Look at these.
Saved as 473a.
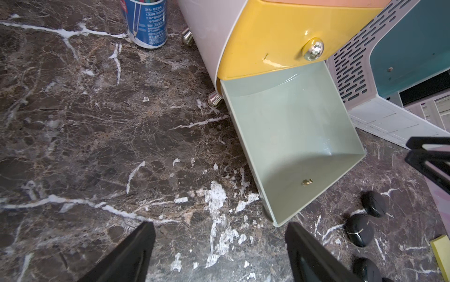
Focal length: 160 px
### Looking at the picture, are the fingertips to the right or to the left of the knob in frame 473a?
left

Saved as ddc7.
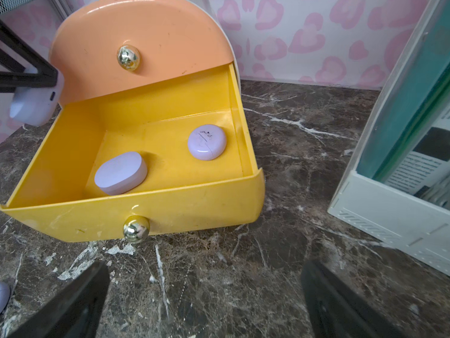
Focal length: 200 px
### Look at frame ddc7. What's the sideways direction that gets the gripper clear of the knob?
right

